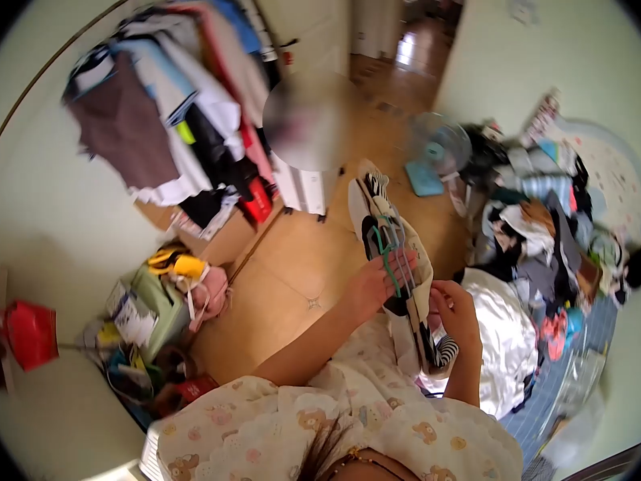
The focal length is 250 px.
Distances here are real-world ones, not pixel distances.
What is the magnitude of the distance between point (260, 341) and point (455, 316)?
1257 millimetres

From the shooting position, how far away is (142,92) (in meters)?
0.482

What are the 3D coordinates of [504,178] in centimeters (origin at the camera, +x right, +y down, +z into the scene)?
(103.7, -35.4, 107.9)

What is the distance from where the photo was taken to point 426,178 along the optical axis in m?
1.638

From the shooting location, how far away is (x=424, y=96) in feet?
6.168

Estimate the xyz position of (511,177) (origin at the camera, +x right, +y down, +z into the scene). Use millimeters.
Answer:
(1075, -356, 1044)

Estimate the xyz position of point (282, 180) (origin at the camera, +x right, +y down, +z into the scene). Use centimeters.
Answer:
(-20.7, -32.5, 130.3)

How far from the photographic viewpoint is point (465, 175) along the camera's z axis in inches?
52.23

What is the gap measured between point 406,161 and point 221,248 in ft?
4.685

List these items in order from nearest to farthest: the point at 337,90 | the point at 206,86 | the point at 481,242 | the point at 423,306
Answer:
the point at 423,306 → the point at 206,86 → the point at 481,242 → the point at 337,90

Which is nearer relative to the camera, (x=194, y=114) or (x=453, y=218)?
(x=194, y=114)

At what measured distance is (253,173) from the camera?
127.4cm

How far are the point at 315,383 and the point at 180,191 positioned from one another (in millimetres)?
885

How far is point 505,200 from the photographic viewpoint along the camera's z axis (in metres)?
1.042

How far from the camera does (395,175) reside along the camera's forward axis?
1729mm

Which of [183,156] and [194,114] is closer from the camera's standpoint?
[194,114]

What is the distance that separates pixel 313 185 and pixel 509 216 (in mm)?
1040

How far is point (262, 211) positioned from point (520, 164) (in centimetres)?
163.6

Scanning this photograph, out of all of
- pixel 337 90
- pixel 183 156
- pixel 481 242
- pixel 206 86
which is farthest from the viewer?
pixel 337 90

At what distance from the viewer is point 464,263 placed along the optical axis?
4.213 feet

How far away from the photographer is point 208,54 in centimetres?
54.1

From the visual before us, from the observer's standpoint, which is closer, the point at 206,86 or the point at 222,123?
the point at 206,86

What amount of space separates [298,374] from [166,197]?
91.0 centimetres
